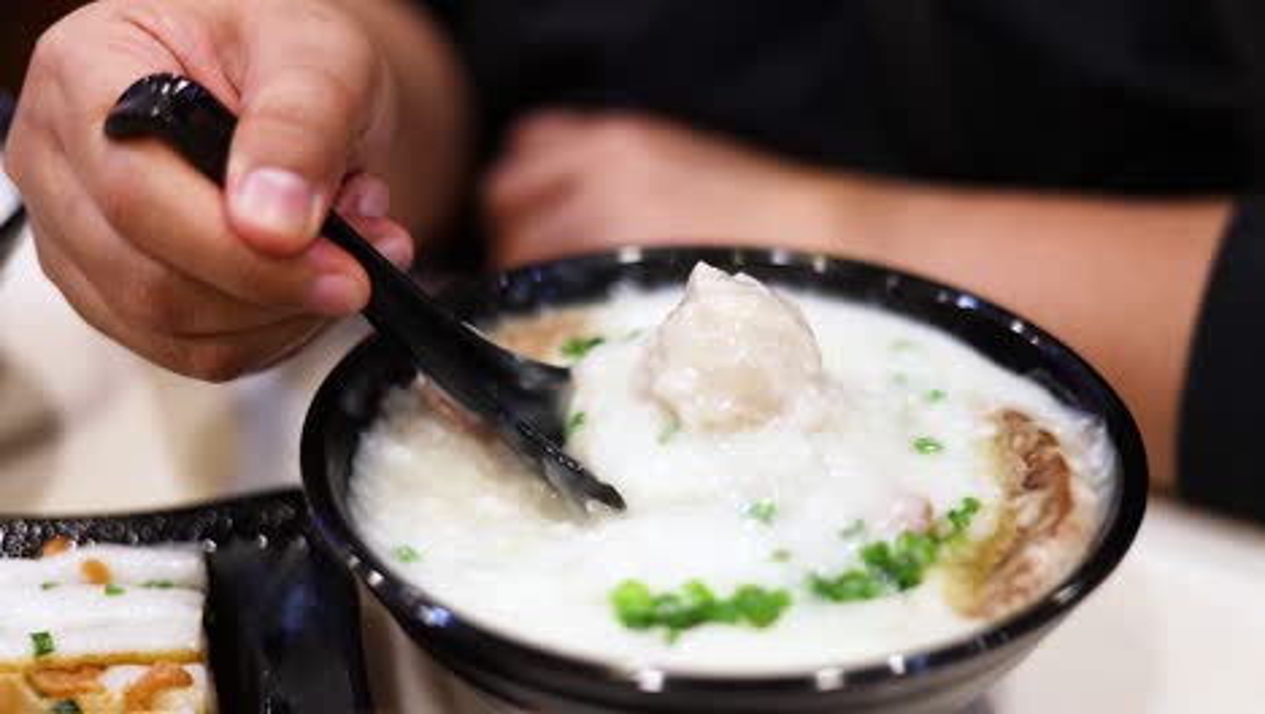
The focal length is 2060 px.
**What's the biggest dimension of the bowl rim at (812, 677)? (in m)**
It measures roughly 0.15 m.

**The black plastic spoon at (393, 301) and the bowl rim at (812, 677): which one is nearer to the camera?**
It looks like the bowl rim is nearer.

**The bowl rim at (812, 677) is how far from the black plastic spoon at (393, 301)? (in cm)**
Roughly 12 cm.

